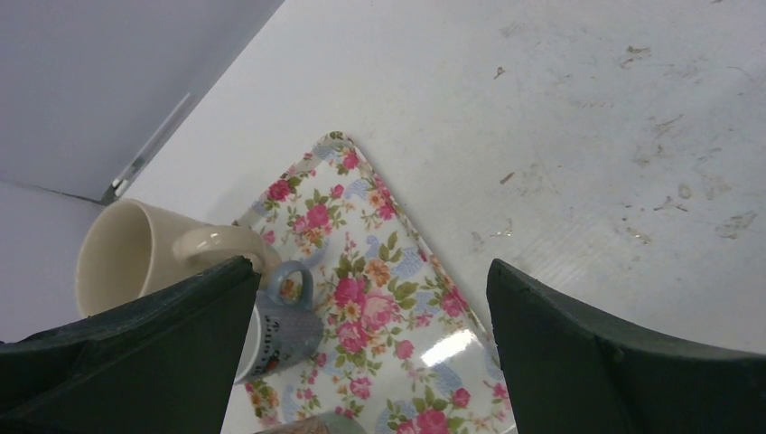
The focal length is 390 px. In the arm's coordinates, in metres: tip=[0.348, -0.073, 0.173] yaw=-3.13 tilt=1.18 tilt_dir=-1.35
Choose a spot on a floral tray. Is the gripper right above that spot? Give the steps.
Floral tray: at (403, 371)
Going straight down, the gripper lands at: (473, 293)
Offset right in the image ≈ -0.057 m
Offset up in the image ≈ -0.059 m
Image right, in the arm's axes = (cos(yaw), sin(yaw)) = (cos(-3.13), sin(-3.13)) = (-1.000, -0.012)
Image up, in the arm's axes = (-sin(yaw), cos(yaw)) = (0.012, -1.000)
Move = offset right · image right + offset up · image up = -0.057 · (-1.000, -0.012) + (-0.059) · (0.012, -1.000) = (0.056, 0.060) m
Goal = tip + move = (0.348, -0.073) + (0.056, 0.060) = (0.404, -0.013) m
Distance to move = √(0.056² + 0.060²) = 0.082 m
Lined up (within 0.02 m)? 0.082 ≥ 0.02, so no
